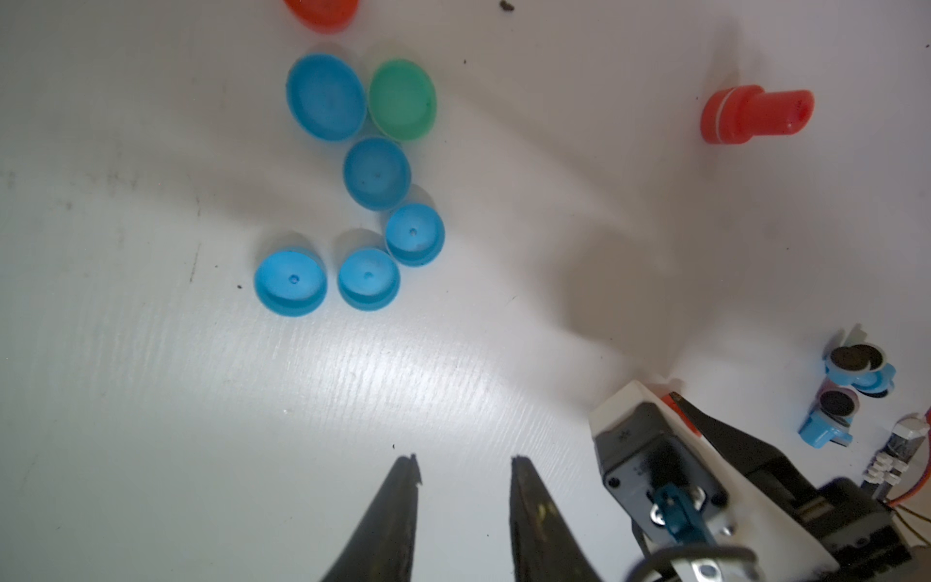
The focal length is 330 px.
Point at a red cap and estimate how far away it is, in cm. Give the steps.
Pixel: (745, 112)
Endpoints: (752, 85), (761, 134)
Apparent size = √((761 - 752)² + (134 - 85)²) = 50 px
True size ≈ 2.4 cm
Depth = focal length · true size / apparent size = 330 · 2.4 / 50 = 15.8 cm
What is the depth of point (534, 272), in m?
0.17
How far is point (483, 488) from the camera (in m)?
0.21
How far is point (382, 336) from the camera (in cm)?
15.5
